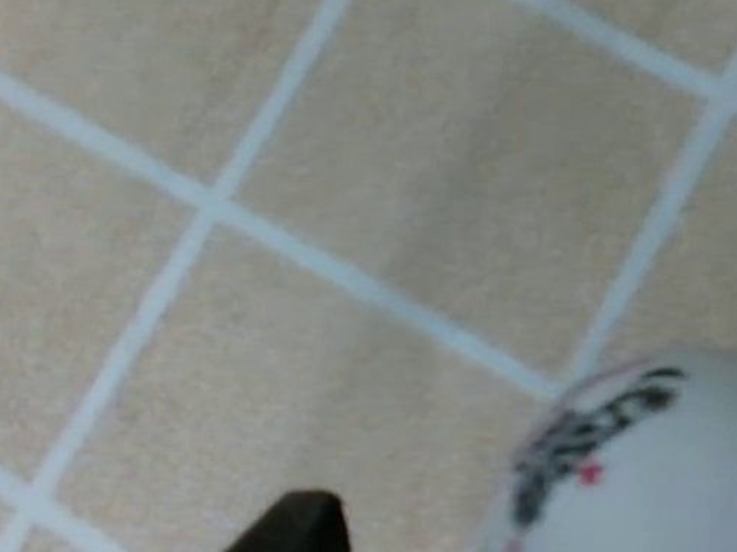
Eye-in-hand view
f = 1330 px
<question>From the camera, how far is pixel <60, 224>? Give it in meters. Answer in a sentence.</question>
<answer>Pixel <60, 224> appears at a camera distance of 0.165 meters.</answer>
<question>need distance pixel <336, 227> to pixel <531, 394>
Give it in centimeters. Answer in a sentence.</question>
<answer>Between pixel <336, 227> and pixel <531, 394>, the distance is 3.0 centimeters.</answer>
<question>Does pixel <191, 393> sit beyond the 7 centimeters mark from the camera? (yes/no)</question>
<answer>yes</answer>
